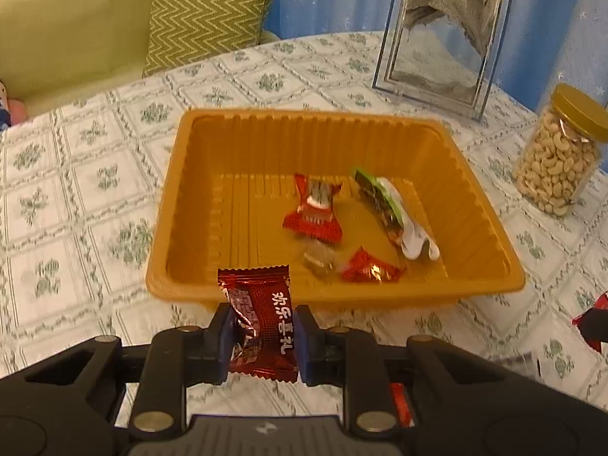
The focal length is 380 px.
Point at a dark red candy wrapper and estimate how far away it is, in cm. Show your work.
Location: (263, 321)
Opposite edges: (253, 268), (263, 378)
Apparent size = √((263 − 253)² + (378 − 268)²) = 110 px
Real size ≈ 4.6 cm
Distance from the camera = focal length × real size ÷ apparent size = 380 × 4.6 ÷ 110 = 15.9 cm
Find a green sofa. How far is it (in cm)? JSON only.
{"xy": [20, 30], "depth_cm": 90.4}
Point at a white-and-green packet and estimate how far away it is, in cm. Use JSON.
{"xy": [398, 219], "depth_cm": 32.5}
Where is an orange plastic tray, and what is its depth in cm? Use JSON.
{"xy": [224, 152], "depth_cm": 37.5}
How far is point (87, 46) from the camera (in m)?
1.063
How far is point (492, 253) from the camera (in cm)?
26.8
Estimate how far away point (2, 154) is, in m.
0.404
